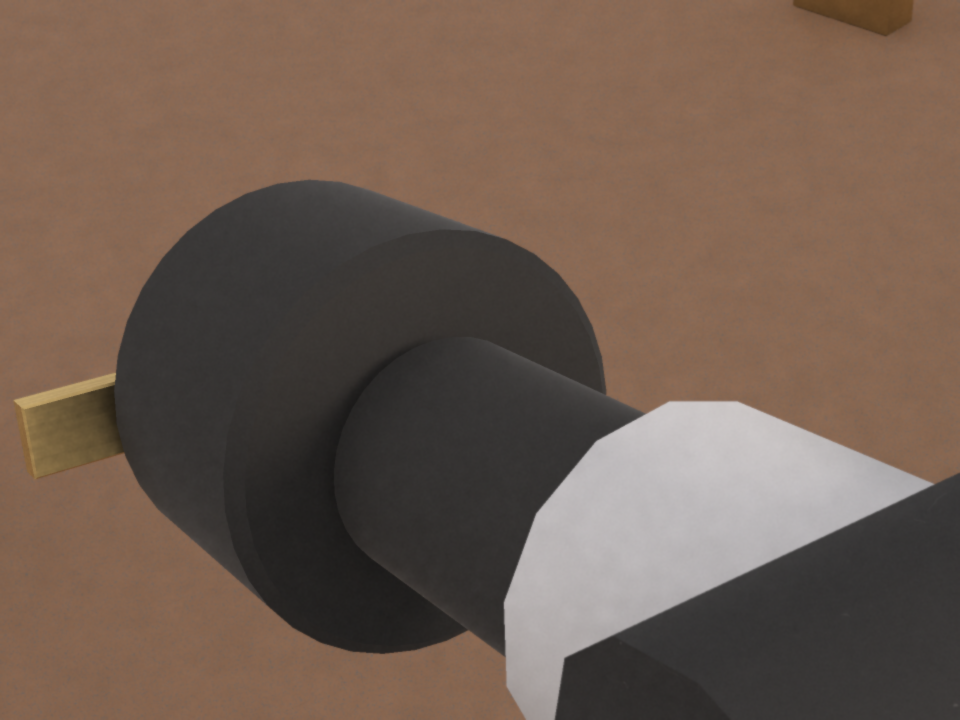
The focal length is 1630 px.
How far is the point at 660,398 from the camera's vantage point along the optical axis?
218.9cm

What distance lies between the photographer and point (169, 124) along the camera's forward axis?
9.555ft

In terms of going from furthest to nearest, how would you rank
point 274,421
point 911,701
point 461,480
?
point 274,421 → point 461,480 → point 911,701

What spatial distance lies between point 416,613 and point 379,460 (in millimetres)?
48

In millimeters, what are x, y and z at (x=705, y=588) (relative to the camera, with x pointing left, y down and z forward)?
(-29, 29, 207)

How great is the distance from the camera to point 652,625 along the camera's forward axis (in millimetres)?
180

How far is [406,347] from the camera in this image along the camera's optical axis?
29.9 centimetres

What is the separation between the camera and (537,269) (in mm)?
311

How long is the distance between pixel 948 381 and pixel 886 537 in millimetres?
2073

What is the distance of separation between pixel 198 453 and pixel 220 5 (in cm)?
313.6

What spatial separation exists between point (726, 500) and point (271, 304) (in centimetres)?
10.8

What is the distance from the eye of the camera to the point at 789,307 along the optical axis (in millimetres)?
2335

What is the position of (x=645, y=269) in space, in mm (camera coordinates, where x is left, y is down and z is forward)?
(-248, -136, 2438)

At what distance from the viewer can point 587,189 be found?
8.642ft

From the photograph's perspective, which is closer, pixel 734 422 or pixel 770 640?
pixel 770 640

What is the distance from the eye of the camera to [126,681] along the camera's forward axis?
1846 mm

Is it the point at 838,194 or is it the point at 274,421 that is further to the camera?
the point at 838,194

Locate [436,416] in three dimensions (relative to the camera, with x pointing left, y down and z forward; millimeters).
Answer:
(7, 10, 275)

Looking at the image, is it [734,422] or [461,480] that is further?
[461,480]

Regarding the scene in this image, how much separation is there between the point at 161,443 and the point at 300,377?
0.133 ft

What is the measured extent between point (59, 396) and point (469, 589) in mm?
114

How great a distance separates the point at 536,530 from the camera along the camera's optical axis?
0.23 metres

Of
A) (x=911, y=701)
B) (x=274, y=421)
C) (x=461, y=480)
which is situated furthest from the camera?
(x=274, y=421)
